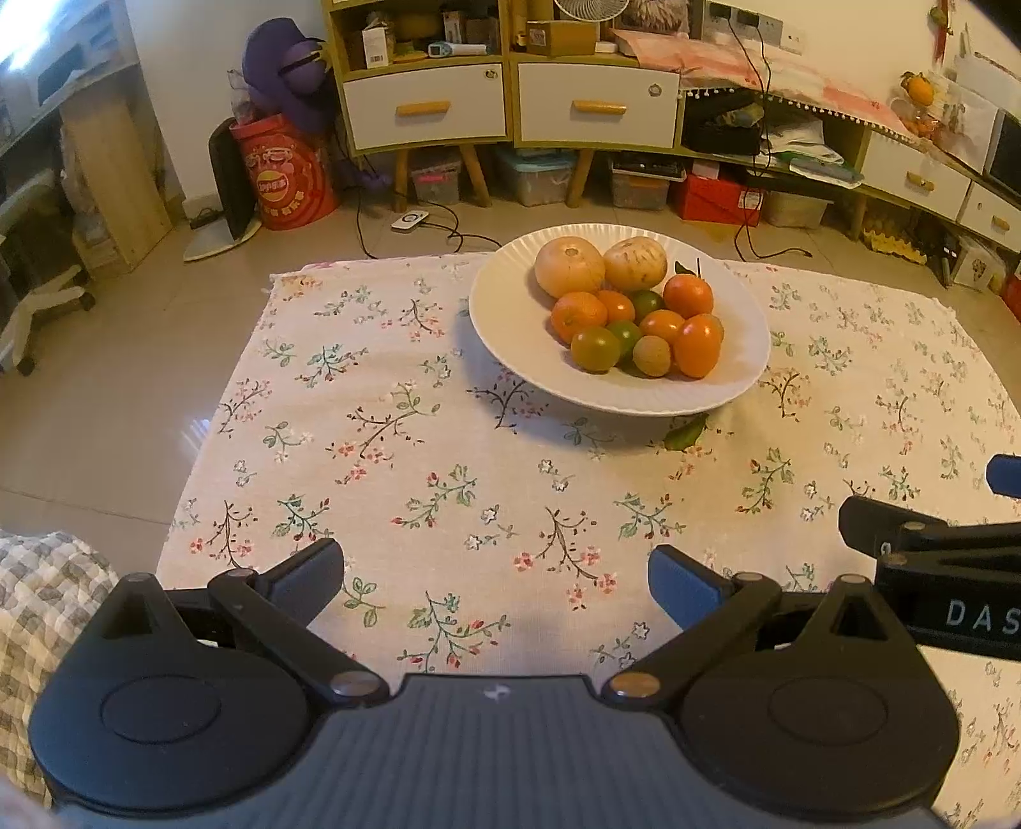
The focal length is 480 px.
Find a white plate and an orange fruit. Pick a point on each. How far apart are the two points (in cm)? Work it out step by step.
White plate: pixel (508, 306), depth ~ 32.9 cm
Orange fruit: pixel (575, 312), depth ~ 30.7 cm
Offset in the image plane ~ 4.5 cm
Depth offset = 32.9 - 30.7 = 2.2 cm
Total distance = sqrt(offset in the image plane**2 + depth offset**2) = sqrt(4.5**2 + 2.2**2) = 5.0 cm
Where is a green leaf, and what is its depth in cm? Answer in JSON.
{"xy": [686, 435], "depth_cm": 29.0}
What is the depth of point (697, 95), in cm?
80.0
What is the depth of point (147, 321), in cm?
101.8
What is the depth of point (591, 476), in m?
0.279
